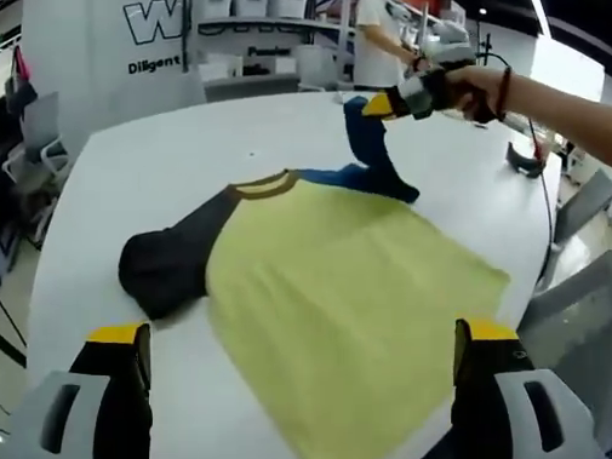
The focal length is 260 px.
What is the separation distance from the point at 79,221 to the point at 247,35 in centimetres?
271.6

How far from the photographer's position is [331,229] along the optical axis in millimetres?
371

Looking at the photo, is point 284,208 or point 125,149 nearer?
point 284,208

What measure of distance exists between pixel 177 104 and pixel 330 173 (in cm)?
89.4

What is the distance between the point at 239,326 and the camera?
9.76 inches

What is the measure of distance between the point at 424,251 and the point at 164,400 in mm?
372

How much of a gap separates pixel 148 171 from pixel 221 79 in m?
1.70

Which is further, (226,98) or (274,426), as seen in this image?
(226,98)

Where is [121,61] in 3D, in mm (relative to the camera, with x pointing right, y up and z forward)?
(-1714, 1524, 1524)

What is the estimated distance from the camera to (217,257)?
0.30 m

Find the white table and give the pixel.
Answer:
(149, 168)

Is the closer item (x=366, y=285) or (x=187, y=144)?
(x=366, y=285)

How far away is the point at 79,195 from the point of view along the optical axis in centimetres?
39.5

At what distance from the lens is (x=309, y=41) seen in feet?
8.23

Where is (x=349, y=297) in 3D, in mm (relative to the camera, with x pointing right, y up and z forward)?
(50, -78, 285)

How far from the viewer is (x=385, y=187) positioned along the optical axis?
454 mm

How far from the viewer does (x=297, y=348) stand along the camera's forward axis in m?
0.23

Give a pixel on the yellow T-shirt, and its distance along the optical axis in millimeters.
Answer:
(349, 315), 266 millimeters

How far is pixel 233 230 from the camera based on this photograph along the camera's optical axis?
1.145 ft
